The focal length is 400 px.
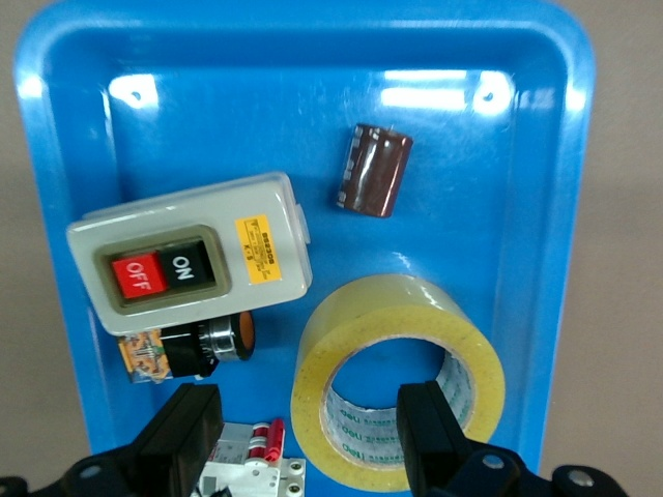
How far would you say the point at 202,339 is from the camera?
0.211 metres

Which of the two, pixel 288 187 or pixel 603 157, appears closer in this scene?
pixel 288 187

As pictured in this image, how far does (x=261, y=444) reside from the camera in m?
0.243

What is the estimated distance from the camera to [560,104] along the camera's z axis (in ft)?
0.624

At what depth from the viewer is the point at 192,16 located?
0.175m

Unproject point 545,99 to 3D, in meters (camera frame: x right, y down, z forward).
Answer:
(0.104, -0.076, 0.197)

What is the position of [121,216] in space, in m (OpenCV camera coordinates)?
(-0.091, -0.015, 0.170)

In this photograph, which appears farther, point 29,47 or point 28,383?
point 28,383

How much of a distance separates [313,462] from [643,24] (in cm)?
28.7

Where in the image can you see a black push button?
(202, 347)

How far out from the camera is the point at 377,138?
192mm

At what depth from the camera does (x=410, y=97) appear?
21.1 centimetres

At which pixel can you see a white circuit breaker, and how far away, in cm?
(254, 471), 23.0 cm

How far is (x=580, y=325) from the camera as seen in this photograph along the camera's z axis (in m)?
0.252

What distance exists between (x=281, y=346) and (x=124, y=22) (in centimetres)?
18.4

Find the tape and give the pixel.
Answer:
(399,384)

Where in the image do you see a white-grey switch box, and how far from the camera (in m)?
(192, 254), 0.173 m

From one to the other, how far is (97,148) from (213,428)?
5.97 inches

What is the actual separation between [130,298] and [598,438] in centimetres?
31.1

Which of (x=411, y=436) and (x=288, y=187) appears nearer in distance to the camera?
(x=411, y=436)

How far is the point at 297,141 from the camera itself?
8.45 inches

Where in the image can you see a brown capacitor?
[373,170]
